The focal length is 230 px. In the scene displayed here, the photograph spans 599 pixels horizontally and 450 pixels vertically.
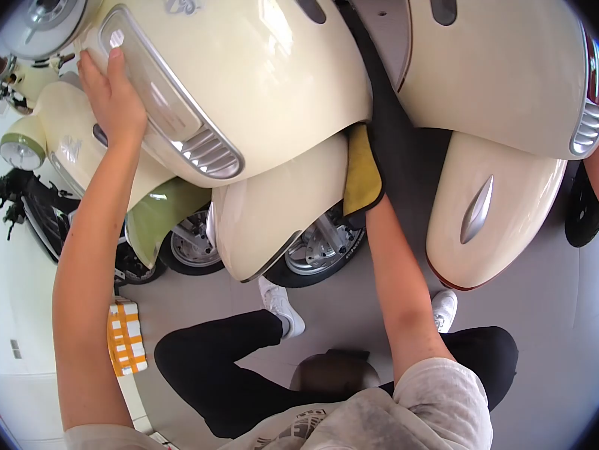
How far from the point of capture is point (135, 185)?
0.501 metres

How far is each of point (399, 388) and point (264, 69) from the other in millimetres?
475

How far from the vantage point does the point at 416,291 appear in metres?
0.321

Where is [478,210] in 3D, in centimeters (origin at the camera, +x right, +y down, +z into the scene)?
(24.2, -2.0, 24.2)

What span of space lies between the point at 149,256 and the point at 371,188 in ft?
2.465

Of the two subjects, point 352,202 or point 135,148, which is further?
point 352,202

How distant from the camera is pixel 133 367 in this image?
3.867ft

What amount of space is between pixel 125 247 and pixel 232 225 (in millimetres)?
877

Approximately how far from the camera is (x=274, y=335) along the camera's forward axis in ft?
2.313

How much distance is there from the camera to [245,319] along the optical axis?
699mm

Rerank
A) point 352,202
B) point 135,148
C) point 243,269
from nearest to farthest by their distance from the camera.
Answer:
1. point 135,148
2. point 352,202
3. point 243,269

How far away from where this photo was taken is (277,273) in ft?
1.855

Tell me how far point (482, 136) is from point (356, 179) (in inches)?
9.44

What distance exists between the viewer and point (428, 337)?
0.849 feet

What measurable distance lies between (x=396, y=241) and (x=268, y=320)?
53.6 centimetres

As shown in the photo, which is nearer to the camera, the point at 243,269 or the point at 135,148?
the point at 135,148

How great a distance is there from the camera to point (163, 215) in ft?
2.081

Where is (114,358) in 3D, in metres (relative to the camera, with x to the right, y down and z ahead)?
(-1.382, 1.000, 1.083)

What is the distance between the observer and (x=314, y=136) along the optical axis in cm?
29.5

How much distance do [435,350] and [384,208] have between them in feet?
0.800

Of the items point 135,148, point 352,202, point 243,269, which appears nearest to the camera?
point 135,148

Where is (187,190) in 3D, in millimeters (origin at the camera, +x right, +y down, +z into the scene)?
(-327, -100, 613)
